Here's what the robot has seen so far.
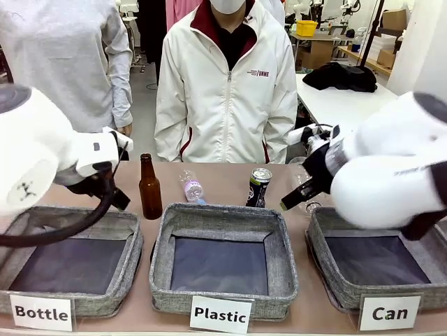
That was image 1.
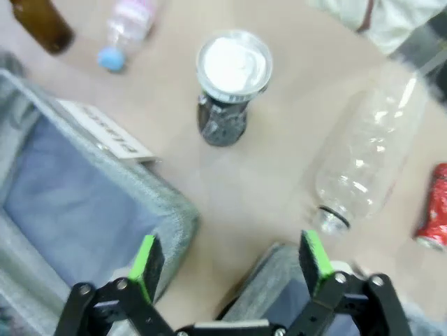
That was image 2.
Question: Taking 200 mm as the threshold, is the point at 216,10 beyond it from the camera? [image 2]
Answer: Yes

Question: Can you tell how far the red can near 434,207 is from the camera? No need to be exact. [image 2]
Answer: 256 mm

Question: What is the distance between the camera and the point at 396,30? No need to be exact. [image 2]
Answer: 354 mm

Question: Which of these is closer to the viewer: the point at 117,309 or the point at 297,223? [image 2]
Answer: The point at 117,309

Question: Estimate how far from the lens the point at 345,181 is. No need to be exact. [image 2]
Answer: 281 mm

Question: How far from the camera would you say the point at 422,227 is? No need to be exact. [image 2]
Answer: 265 mm

